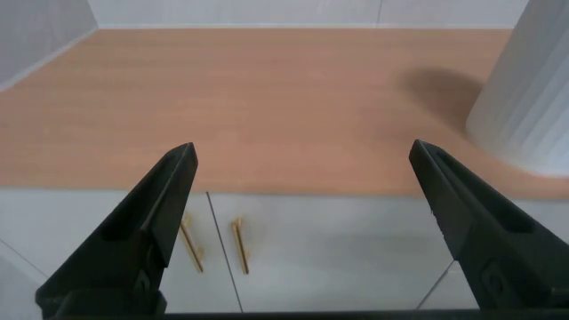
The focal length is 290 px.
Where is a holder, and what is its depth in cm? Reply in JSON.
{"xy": [524, 98], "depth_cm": 31.6}
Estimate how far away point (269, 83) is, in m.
0.539
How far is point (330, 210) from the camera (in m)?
0.388
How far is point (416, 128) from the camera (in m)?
0.432
